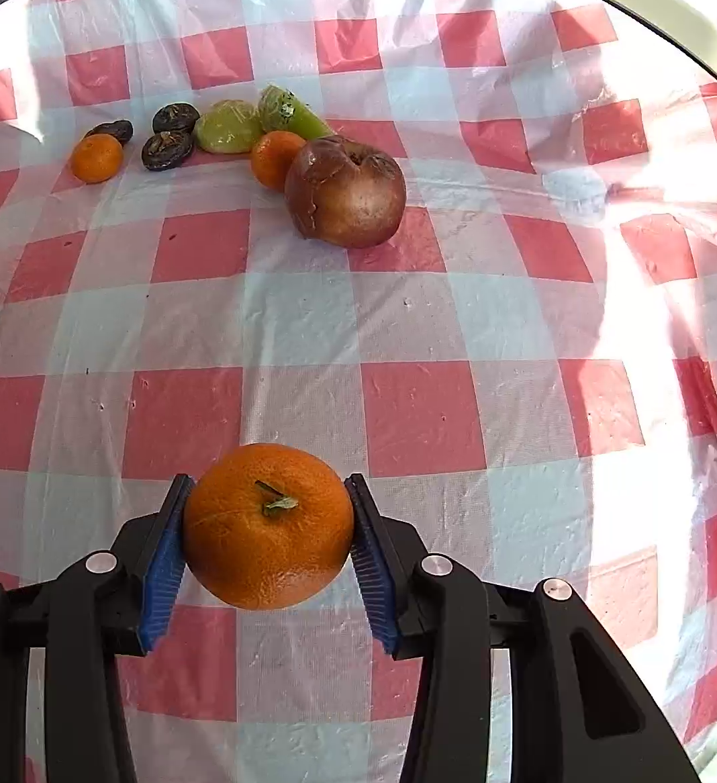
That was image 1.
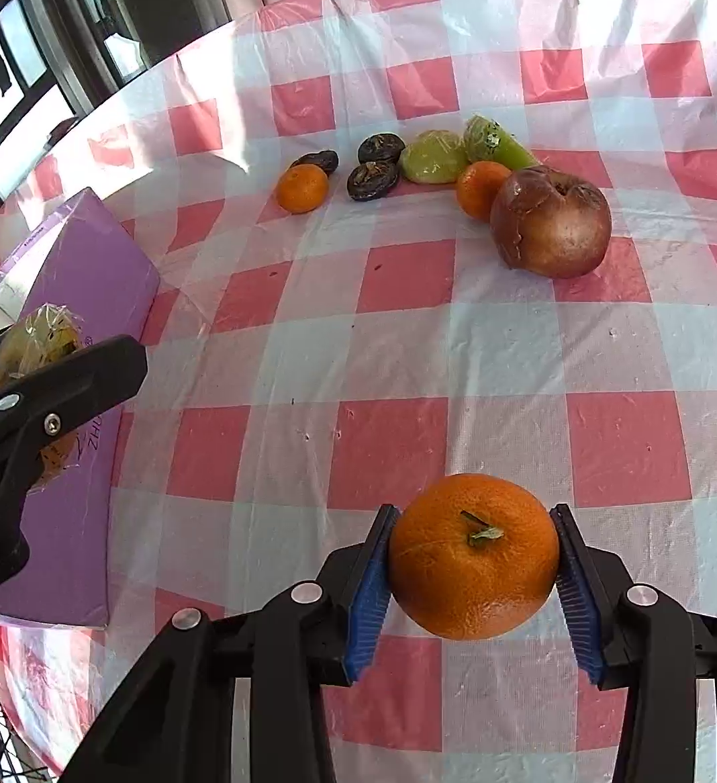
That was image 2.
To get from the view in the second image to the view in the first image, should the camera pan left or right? Right.
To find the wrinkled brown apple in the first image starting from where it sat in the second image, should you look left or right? Left.
